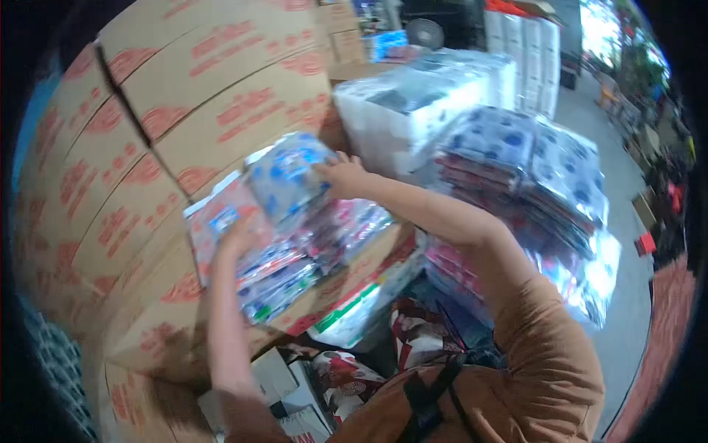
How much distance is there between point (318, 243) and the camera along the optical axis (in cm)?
50.7

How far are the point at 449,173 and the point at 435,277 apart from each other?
13.84 inches

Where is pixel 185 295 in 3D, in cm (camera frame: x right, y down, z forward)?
(-40.8, 18.0, 40.4)

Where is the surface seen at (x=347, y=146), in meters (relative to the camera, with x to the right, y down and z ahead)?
(-0.036, -0.275, 0.825)

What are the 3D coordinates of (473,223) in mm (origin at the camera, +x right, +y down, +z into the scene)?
(158, 5, 279)

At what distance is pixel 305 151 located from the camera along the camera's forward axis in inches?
21.54

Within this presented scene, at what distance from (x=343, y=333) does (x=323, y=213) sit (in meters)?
0.424

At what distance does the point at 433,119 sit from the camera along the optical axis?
1.707 ft

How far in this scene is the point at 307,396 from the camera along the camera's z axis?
503 millimetres

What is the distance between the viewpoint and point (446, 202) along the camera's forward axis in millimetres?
304

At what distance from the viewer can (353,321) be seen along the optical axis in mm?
665

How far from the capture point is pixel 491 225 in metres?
0.266

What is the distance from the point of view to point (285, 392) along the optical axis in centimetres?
54.0

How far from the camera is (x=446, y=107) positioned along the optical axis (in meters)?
0.525

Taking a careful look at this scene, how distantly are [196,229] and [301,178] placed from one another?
31.7 cm

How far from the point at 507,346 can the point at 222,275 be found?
0.395 metres

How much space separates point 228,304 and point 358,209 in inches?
13.66

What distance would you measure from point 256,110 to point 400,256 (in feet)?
2.028
